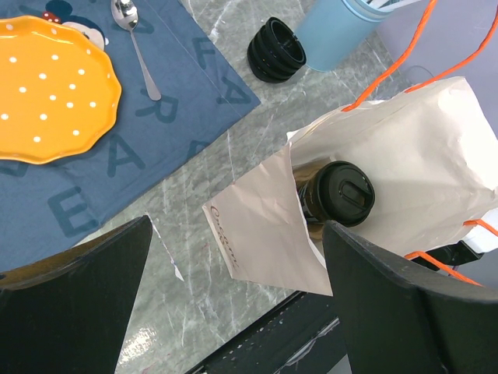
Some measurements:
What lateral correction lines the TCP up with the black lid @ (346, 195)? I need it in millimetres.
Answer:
131 millimetres right
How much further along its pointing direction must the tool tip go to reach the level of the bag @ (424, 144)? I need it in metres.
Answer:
0.172 metres
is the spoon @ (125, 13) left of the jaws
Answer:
Yes
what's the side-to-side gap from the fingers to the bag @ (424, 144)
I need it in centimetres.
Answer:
19.9 centimetres right
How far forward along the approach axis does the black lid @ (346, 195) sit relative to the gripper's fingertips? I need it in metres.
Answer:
0.163 metres
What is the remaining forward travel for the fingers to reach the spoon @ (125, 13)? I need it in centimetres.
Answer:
39.6 centimetres
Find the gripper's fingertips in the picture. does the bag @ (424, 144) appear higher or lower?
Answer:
Higher
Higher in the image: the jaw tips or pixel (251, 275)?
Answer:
The jaw tips
